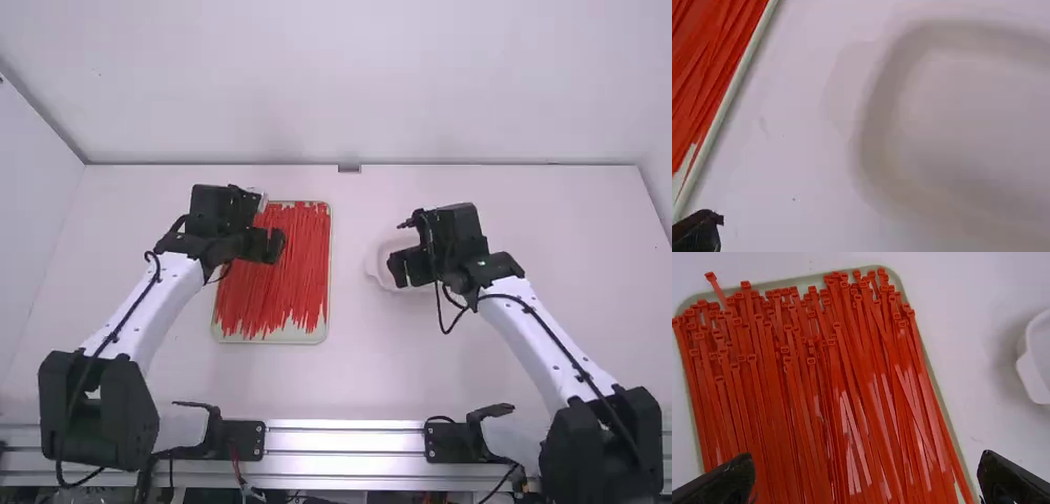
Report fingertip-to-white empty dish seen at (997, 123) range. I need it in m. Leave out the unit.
0.177
